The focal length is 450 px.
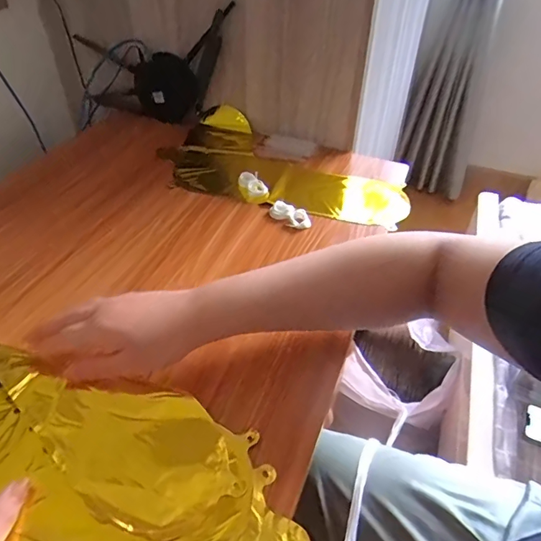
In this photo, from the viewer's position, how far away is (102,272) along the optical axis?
0.554 metres

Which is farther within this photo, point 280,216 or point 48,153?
point 48,153

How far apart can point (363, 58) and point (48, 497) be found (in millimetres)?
701

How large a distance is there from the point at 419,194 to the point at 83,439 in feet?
6.030

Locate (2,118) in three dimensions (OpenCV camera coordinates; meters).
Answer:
(-0.437, -0.248, 0.728)

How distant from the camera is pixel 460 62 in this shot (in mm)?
1490

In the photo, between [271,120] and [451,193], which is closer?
[271,120]

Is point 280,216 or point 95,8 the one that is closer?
point 280,216

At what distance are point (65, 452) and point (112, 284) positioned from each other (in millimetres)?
240

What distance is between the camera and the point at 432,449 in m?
1.062

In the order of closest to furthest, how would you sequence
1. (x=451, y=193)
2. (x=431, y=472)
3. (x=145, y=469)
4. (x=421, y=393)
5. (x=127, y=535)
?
(x=127, y=535), (x=145, y=469), (x=431, y=472), (x=421, y=393), (x=451, y=193)

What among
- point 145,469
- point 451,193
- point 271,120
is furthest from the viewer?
point 451,193

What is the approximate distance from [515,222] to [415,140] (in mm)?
914

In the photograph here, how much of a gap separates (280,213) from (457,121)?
5.200 ft

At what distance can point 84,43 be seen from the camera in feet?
2.652

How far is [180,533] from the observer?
32.6 cm

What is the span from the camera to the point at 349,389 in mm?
1113

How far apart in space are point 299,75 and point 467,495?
65.4 cm

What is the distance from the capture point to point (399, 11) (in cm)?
104.2

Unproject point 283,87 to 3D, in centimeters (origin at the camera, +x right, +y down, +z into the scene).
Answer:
(2.3, -31.2, 76.1)

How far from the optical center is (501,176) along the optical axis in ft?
7.264

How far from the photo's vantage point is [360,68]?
0.725 metres

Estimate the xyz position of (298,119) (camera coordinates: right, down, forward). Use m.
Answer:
(0.050, -0.273, 0.803)
